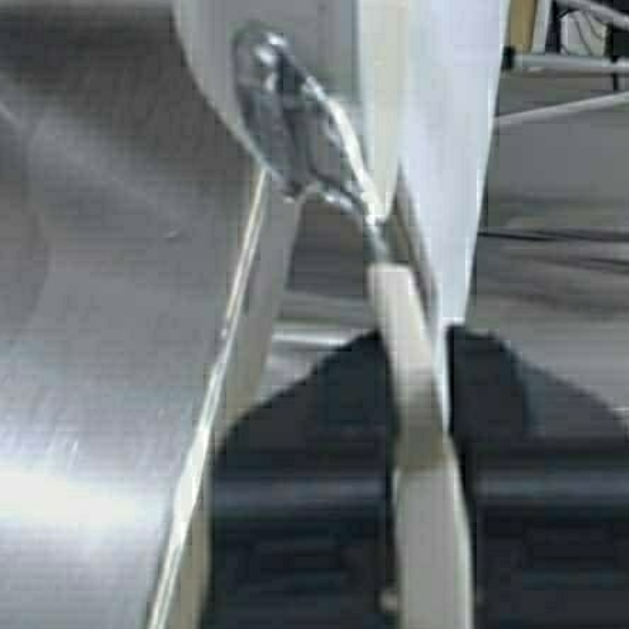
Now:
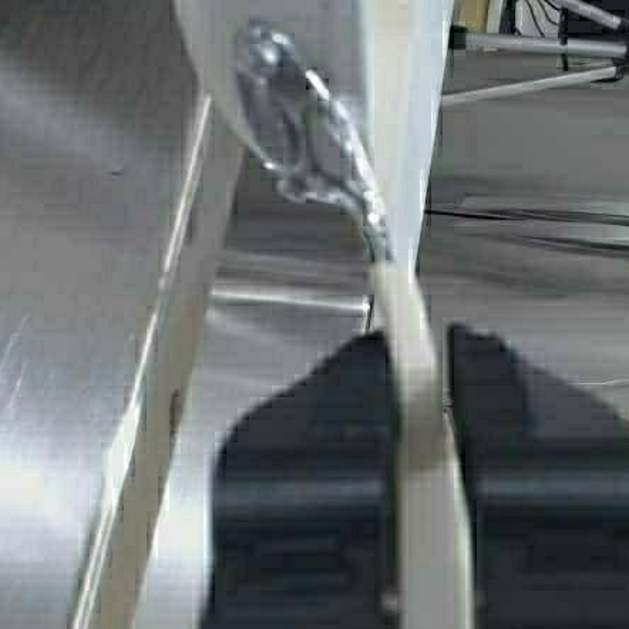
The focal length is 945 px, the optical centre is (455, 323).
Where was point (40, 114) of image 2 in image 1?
[97, 172]
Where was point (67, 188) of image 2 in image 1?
[124, 249]
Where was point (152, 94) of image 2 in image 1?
[210, 151]
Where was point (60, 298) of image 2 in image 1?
[117, 363]
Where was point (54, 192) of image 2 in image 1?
[111, 253]
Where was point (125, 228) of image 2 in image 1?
[183, 290]
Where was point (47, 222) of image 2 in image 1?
[104, 284]
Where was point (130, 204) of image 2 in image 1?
[187, 265]
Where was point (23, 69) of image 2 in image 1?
[80, 126]
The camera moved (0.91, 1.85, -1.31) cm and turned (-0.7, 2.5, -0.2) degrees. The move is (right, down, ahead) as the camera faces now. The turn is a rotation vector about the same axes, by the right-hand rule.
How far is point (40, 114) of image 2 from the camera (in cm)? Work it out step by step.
Same point in image 1: (97, 172)
Lens distortion: small
With the camera's turn undone = (97, 172) rotated by (0.7, -2.5, 0.2) degrees = (49, 156)
Disparity in y = 156 - 114 = 42 px
Pixels from centre = 156 - 323 = -167 px
Depth = (focal length * move down - pixels from centre * move ahead) / disparity = (945 * 1.85 - (-167) * (-1.31)) / 42 = (1748.25 - 218.77) / 42 = 1529.48 / 42 = 36.4 cm
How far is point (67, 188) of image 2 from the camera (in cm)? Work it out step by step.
Same point in image 1: (124, 249)
Lens distortion: small
With the camera's turn undone = (124, 249) rotated by (0.7, -2.5, 0.2) degrees = (77, 235)
Disparity in y = 235 - 188 = 47 px
Pixels from centre = 235 - 323 = -88 px
Depth = (focal length * move down - pixels from centre * move ahead) / disparity = (945 * 1.85 - (-88) * (-1.31)) / 47 = (1748.25 - 115.28) / 47 = 1632.97 / 47 = 34.7 cm
